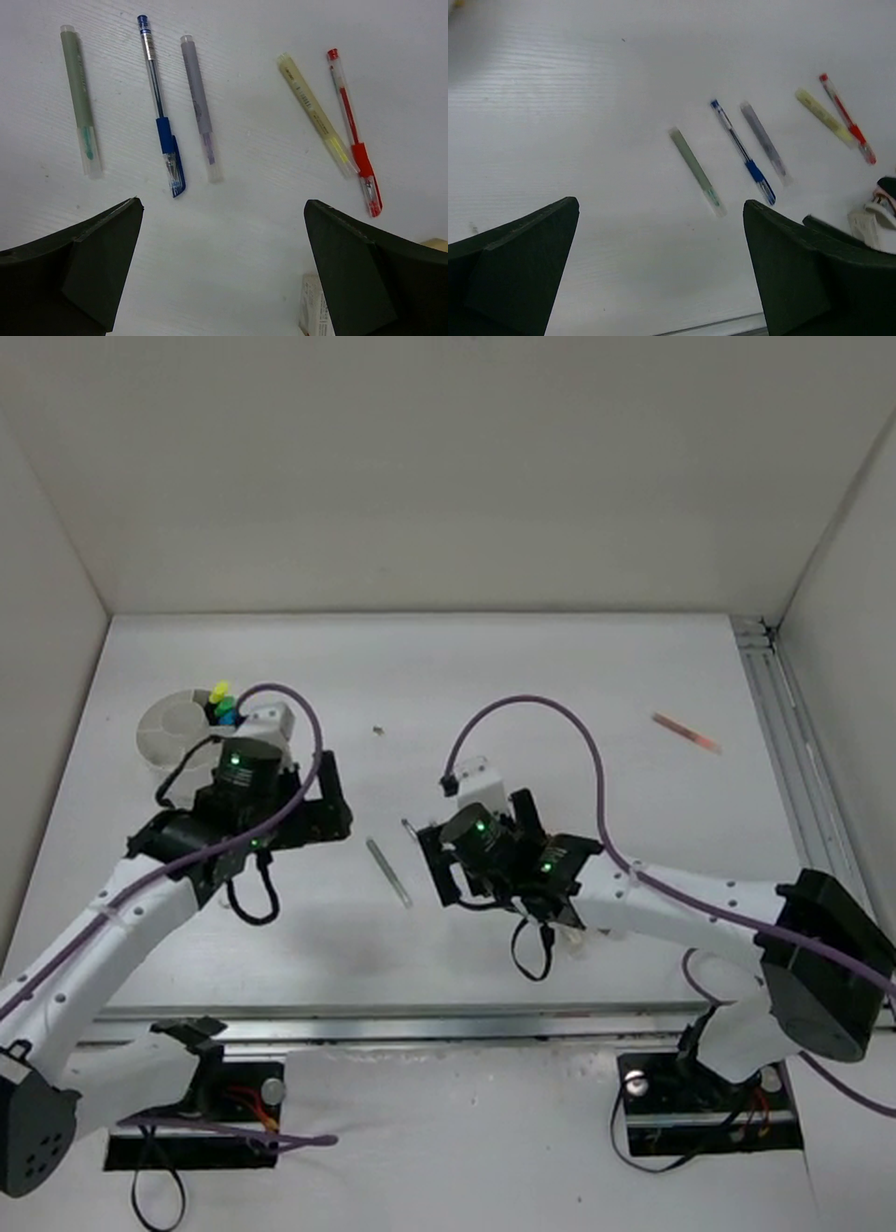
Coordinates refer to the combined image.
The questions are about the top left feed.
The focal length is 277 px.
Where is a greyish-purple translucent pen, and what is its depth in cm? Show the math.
Position in the image: (200, 97)
Edges: (185, 35), (216, 182)
Size in pixels = √((216 − 185)² + (182 − 35)²) = 150 px
True size ≈ 12.1 cm
Distance from the camera = focal length × true size ÷ size in pixels = 277 × 12.1 ÷ 150 = 22.3 cm
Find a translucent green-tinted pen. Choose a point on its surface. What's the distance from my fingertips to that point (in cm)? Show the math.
Where the fingertips would meet: pixel (221, 205), depth ≈ 14.9 cm
Translucent green-tinted pen: pixel (80, 98), depth ≈ 21.7 cm
Forward = object depth − fingertip depth = 21.7 − 14.9 = 6.8 cm
Right of the fingertips ≈ -11.2 cm
Down from the fingertips ≈ -7.5 cm
Straight-line distance = √(forward² + right² + down²) = √(6.8² + (-11.2)² + (-7.5)²) = 15.1 cm
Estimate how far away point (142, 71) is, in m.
0.225
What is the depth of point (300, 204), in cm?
23.8
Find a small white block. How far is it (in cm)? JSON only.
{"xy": [314, 308], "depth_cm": 21.6}
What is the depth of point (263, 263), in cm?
23.8
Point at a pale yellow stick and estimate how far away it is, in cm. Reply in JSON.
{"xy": [315, 112], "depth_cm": 22.8}
